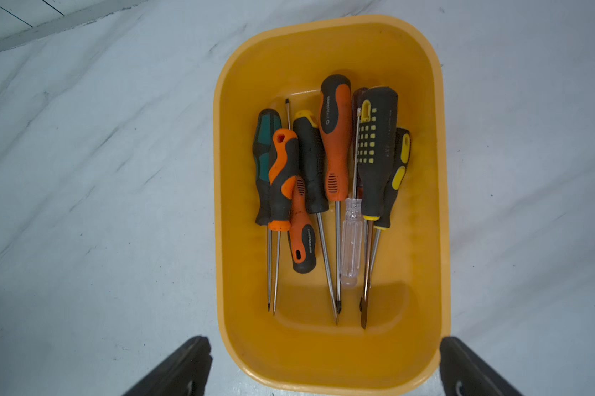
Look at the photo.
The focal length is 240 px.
Prompt: Along the approach direction, how far must the gripper still advance to reach the box at pixel <328, 373>? A rough figure will do. Tell me briefly.
Response: Estimated 2 inches.

Prompt: What is the two-direction offset between the gripper axis and the box at pixel <328, 373>? A rough figure will do. Answer in a sentence.
Response: Translate 0 inches to the right and 4 inches down.

